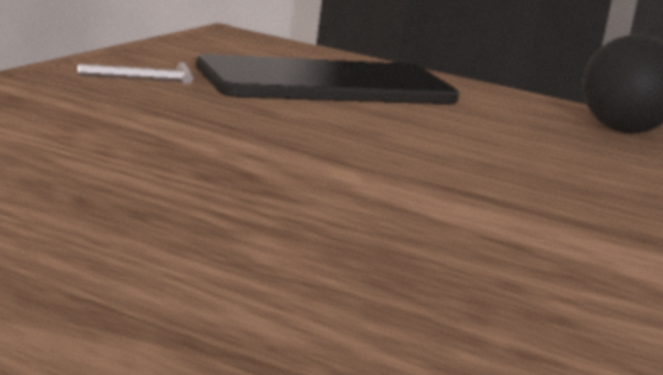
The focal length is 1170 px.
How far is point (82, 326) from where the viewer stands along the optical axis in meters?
0.65

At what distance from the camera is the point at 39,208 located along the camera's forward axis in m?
0.64

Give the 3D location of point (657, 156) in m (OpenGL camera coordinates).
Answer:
(0.177, 0.017, -0.652)

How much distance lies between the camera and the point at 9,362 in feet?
2.24

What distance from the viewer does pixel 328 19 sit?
2.54 m

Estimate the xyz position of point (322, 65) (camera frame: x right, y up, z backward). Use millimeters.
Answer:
(-6, 75, -724)

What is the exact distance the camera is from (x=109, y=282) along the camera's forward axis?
2.081ft

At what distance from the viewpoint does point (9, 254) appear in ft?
2.17

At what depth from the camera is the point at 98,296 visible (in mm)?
640

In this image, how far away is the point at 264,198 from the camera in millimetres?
579

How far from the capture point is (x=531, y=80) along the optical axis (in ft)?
8.04
